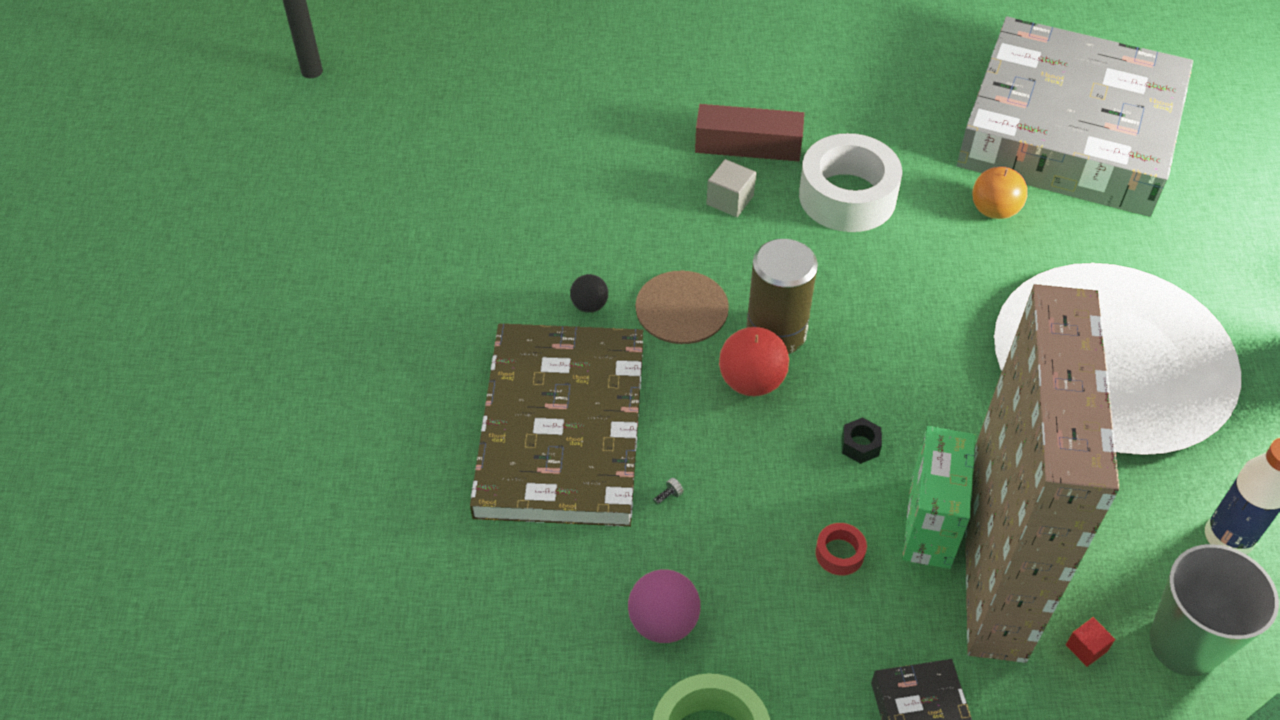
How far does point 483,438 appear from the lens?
1344 mm

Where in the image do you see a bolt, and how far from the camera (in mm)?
(670, 490), 1322 mm

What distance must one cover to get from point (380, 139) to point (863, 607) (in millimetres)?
833

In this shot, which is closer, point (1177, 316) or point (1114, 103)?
point (1177, 316)

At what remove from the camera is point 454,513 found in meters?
1.320

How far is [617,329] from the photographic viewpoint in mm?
1431

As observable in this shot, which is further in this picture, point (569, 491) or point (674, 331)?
point (674, 331)

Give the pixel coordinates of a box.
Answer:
(1078, 115)

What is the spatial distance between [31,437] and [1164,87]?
1.351m

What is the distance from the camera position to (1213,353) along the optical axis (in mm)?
1427

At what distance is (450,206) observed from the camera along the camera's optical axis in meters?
1.578

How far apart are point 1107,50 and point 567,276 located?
0.738m

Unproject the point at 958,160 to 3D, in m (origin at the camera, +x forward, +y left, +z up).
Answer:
(1.610, -0.385, 0.241)

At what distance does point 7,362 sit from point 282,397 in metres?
0.308

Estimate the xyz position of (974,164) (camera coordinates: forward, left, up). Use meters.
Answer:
(1.605, -0.404, 0.236)

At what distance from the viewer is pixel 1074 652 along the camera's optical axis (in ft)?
4.021

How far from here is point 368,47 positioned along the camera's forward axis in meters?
1.755

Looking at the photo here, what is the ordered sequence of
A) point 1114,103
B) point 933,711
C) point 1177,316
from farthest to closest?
point 1114,103 > point 1177,316 > point 933,711

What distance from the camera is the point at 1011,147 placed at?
5.135 feet
